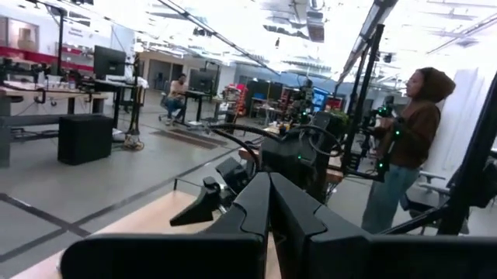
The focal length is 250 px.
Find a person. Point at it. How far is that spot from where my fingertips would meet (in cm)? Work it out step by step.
Where the fingertips would meet: at (273, 185), depth: about 11.0 cm
Person: at (408, 147), depth: about 178.2 cm
Ahead = object depth - fingertip depth = 178.2 - 11.0 = 167.2 cm
Right of the fingertips: about 112.4 cm
Down from the fingertips: about 2.5 cm
Distance = sqrt(ahead^2 + right^2 + down^2) = sqrt(167.2^2 + 112.4^2 + 2.5^2) = 201.5 cm
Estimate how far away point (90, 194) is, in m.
2.465
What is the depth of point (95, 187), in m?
2.602
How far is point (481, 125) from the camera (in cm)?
62.2
